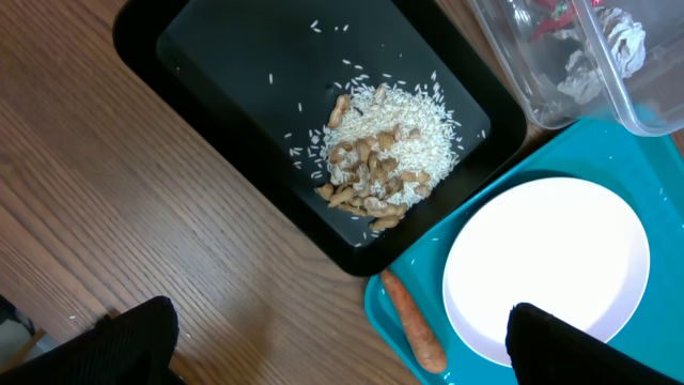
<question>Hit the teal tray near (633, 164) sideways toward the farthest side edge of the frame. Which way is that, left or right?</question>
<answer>Left.</answer>
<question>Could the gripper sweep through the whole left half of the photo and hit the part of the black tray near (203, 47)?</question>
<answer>Yes.</answer>
